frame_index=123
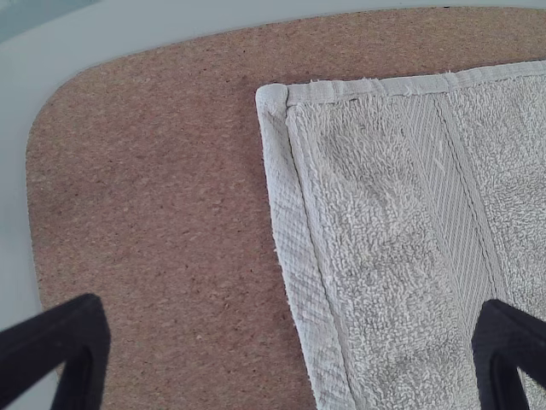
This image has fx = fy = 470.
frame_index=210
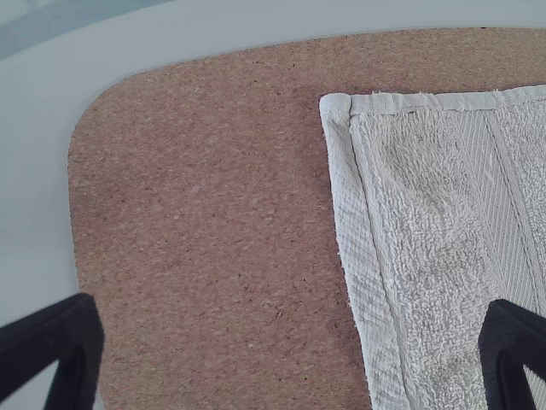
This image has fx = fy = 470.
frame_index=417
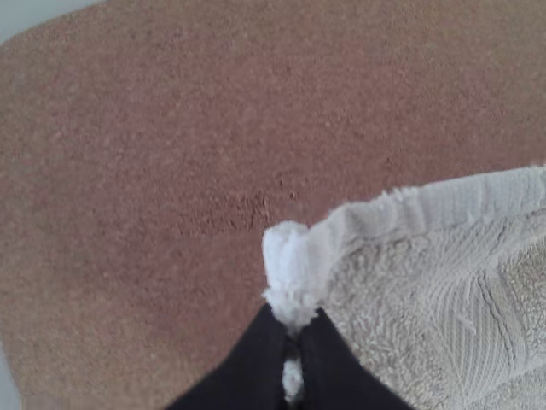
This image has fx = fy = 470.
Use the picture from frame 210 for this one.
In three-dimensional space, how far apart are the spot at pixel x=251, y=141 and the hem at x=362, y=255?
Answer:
6.5 cm
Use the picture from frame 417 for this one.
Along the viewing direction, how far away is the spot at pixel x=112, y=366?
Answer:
17.3 cm
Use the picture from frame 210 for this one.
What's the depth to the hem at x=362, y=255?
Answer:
18.0 cm
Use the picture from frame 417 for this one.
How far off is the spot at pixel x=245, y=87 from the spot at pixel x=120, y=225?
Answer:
7.7 cm
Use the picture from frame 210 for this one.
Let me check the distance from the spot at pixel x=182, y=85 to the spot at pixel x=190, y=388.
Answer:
13.0 cm
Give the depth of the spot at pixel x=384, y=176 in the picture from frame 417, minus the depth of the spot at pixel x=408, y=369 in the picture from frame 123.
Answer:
2.7 cm
